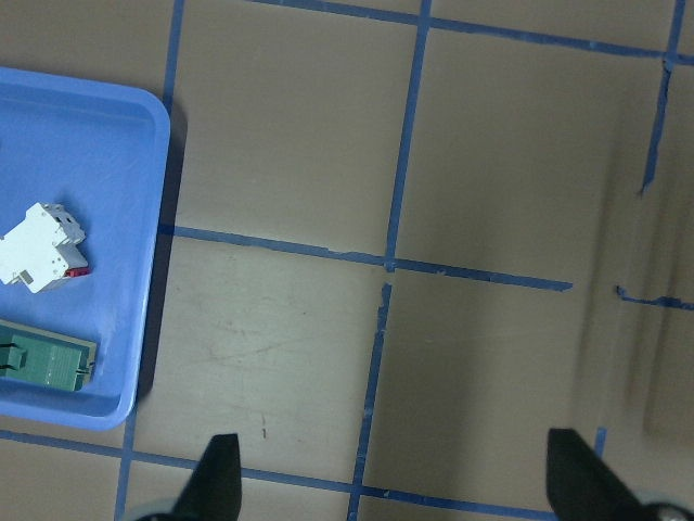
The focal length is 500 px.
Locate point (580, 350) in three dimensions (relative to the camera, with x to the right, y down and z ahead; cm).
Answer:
(23.4, 8.9, 51.1)

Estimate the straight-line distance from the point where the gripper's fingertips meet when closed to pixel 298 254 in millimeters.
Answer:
359

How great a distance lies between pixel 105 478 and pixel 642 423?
559 millimetres

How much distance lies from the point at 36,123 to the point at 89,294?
0.585 feet

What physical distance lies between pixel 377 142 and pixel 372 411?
273 mm

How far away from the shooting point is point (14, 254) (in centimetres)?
47.2

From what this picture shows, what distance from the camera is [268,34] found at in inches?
19.44

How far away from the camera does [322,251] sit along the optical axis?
50.7 cm

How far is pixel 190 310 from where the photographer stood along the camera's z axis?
0.512 meters

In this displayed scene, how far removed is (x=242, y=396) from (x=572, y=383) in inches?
13.29

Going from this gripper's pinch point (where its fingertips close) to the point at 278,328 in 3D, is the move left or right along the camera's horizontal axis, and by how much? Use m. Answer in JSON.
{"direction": "left", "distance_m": 0.086}

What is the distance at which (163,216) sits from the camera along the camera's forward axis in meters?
0.505

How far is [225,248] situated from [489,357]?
0.953ft

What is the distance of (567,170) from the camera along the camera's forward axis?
1.639 ft

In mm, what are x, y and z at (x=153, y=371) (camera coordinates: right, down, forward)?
(-202, 112, 516)

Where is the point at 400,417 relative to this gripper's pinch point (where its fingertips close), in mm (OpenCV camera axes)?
(40, 102, 357)

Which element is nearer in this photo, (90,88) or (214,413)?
(90,88)

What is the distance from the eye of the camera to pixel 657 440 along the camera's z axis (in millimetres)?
517

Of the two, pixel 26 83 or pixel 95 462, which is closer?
pixel 26 83

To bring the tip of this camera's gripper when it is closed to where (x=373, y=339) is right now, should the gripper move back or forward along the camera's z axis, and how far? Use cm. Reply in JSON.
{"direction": "forward", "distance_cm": 35.2}

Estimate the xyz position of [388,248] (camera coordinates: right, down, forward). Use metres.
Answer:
(0.039, -0.015, 0.506)

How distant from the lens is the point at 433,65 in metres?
0.494

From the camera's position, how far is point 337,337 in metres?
0.512

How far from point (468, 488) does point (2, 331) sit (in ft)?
1.608
